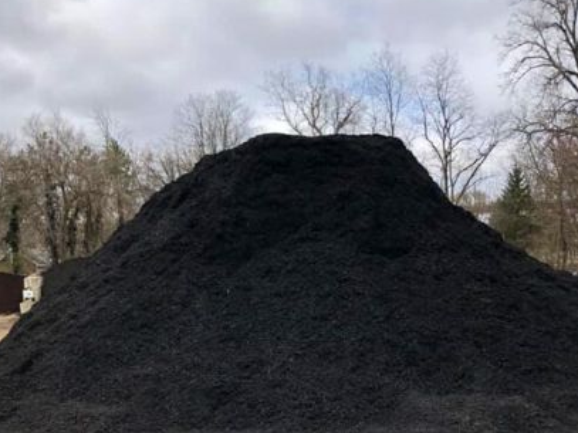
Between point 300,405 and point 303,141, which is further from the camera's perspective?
point 303,141

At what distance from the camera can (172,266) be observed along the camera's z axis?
9.19 meters

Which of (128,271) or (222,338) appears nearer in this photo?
(222,338)

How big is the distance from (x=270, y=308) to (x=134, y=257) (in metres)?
2.24

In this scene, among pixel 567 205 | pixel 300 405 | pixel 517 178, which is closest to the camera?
pixel 300 405

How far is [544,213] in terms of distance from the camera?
56.8 meters

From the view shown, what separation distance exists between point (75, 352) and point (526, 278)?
16.4 feet

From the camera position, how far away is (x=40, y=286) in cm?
3629

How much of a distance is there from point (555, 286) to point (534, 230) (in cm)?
5787

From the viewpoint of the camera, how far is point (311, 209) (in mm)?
9722

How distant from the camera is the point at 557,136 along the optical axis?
165ft

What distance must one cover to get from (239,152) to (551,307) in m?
4.29

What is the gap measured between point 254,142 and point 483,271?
3318mm

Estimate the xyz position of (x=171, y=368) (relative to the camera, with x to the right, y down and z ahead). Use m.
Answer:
(-1.04, 1.34, 7.60)

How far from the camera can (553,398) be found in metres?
7.16

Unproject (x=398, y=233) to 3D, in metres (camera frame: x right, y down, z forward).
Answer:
(1.21, 0.19, 9.39)

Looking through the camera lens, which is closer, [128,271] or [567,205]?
[128,271]

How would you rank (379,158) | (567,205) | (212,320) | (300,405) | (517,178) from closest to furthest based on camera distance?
1. (300,405)
2. (212,320)
3. (379,158)
4. (567,205)
5. (517,178)

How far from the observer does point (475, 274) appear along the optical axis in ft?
29.9

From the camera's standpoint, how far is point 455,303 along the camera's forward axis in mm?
8432

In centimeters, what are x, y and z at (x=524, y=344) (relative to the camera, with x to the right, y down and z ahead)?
(226, 123, 804)

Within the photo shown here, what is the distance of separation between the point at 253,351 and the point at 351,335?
90 centimetres

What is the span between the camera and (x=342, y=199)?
979 centimetres
